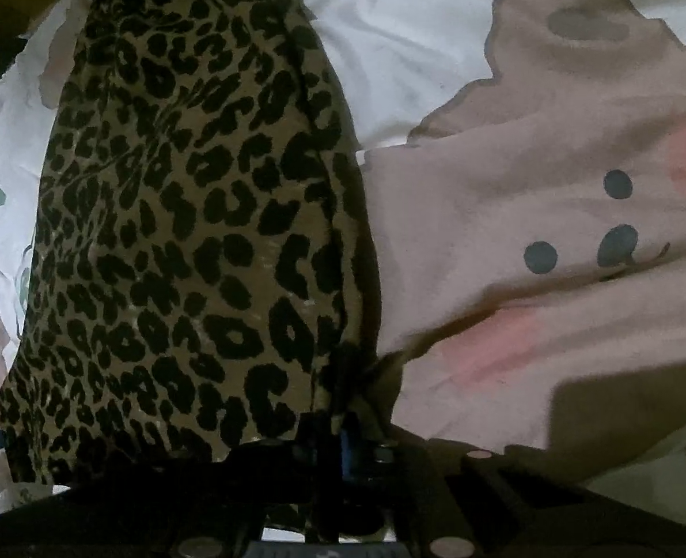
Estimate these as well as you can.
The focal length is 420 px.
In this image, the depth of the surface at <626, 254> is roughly 10.6 cm.
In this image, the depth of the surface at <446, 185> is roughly 13.5 cm.
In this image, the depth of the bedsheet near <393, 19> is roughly 14.8 cm.
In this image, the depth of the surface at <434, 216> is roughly 13.7 cm.
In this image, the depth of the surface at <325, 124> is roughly 14.6 cm.
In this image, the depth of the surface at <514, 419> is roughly 12.2 cm.
